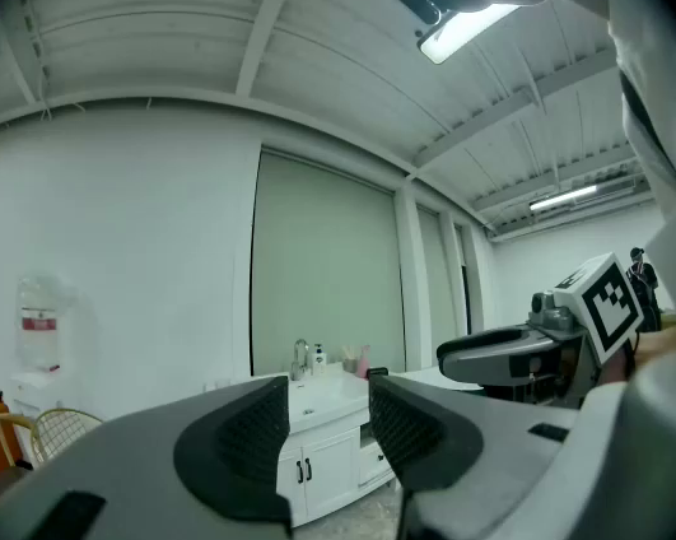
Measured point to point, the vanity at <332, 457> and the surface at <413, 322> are 154.9 centimeters apart.
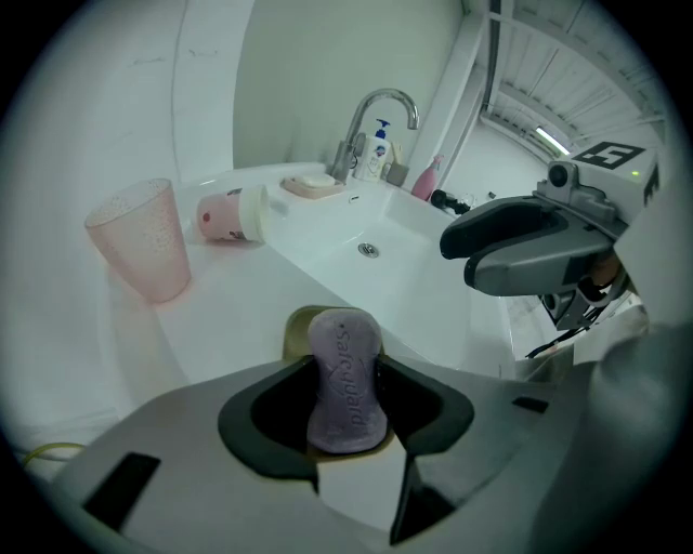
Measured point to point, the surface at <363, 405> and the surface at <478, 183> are 488.0 centimeters apart.
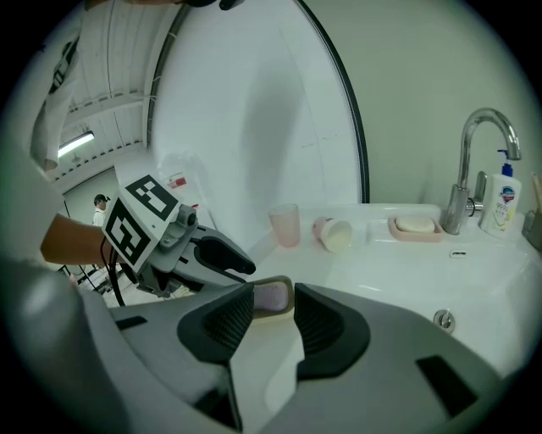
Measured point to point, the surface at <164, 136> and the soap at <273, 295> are 200.1 centimeters apart.
